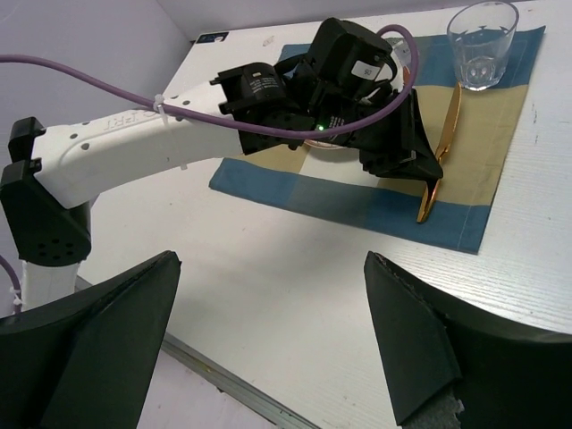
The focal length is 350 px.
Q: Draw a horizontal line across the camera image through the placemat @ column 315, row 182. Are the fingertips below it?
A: Yes.
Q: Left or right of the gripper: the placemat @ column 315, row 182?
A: I'd say right.
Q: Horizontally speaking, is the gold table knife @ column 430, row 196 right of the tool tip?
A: Yes
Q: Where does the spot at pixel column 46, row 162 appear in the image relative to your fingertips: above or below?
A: In the image, the spot at pixel column 46, row 162 is above the fingertips.
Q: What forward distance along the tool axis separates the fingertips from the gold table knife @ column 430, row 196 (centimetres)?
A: The gold table knife @ column 430, row 196: 23.8 centimetres.
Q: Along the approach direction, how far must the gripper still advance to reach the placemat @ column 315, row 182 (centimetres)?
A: The placemat @ column 315, row 182: 32.3 centimetres.
